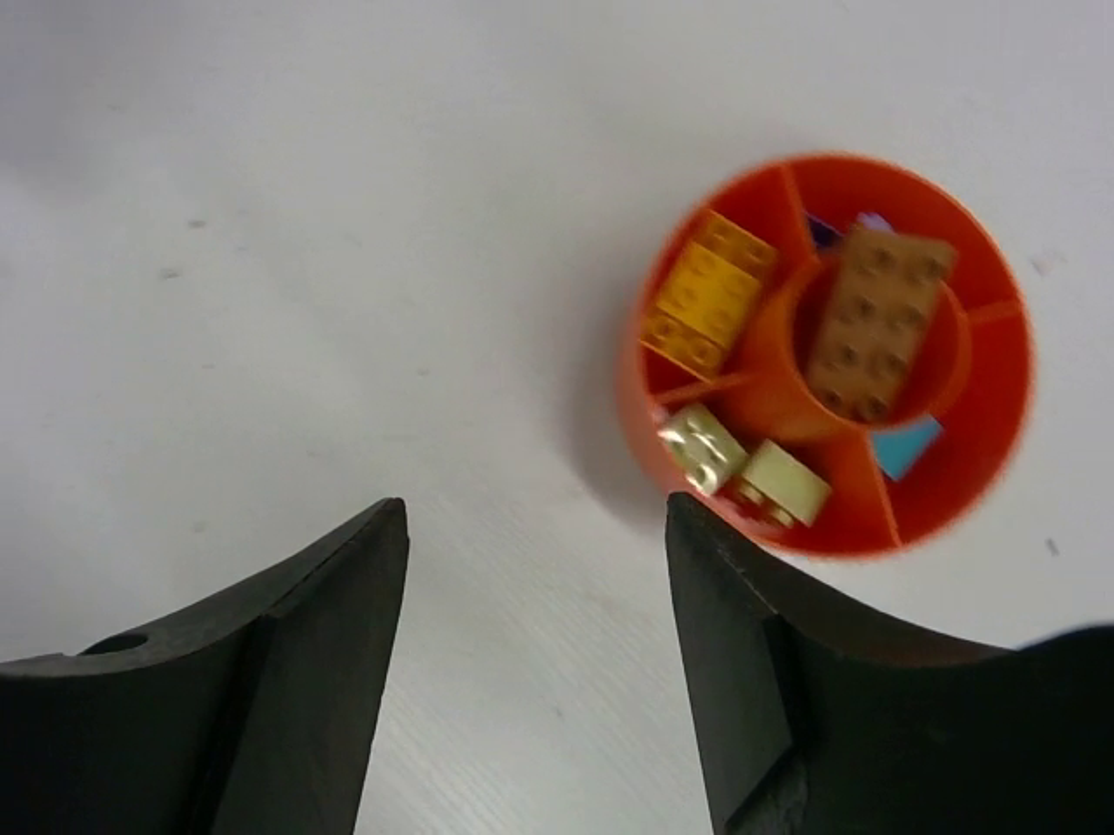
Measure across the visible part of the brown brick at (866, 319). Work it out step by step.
True span ≈ 3.4 cm
Opposite edges: (828, 306), (923, 338)
Span in pixels = √((923 − 828)² + (338 − 306)²) = 100 px
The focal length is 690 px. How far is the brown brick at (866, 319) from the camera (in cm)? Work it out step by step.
Distance = focal length × true span / span in pixels = 690 × 3.4 / 100 = 23.5 cm
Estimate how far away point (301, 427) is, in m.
0.320
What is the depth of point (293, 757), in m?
0.086
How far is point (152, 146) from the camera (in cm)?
32.6
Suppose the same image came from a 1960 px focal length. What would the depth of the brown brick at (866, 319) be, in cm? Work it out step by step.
Distance = focal length × true span / span in pixels = 1960 × 3.4 / 100 = 66.6 cm
